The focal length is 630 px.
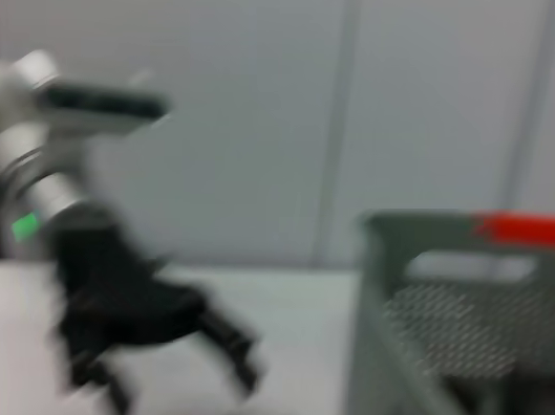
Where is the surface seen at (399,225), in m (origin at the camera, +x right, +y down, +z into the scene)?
(0.099, 0.015, 0.521)

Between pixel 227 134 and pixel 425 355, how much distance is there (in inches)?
13.30

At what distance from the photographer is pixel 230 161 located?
764 mm

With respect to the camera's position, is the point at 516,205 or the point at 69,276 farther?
the point at 516,205

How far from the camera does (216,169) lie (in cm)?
76.5

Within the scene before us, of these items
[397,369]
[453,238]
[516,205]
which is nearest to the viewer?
[397,369]

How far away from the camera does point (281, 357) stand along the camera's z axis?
0.654 m

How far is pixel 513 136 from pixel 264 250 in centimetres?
34.5

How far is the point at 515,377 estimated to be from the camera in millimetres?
591

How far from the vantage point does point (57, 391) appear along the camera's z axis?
0.561 m

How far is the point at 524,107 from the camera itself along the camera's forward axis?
2.598ft

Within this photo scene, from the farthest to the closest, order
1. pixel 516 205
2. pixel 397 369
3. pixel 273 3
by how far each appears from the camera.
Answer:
pixel 516 205
pixel 273 3
pixel 397 369

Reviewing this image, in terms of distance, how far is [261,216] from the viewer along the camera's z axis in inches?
31.46

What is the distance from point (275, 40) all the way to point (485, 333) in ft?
1.253

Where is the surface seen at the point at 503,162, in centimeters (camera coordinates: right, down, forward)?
(28.7, -5.7, 82.1)

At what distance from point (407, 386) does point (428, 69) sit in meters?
0.483

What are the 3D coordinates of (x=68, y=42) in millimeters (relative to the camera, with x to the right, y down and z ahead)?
(-225, -178, 682)

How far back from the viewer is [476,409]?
59.3cm

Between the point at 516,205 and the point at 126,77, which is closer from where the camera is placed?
the point at 126,77

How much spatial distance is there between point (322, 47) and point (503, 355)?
0.380m

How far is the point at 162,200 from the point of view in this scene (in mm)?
770

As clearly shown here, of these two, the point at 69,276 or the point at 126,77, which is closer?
the point at 69,276

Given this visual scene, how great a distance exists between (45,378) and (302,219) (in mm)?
364
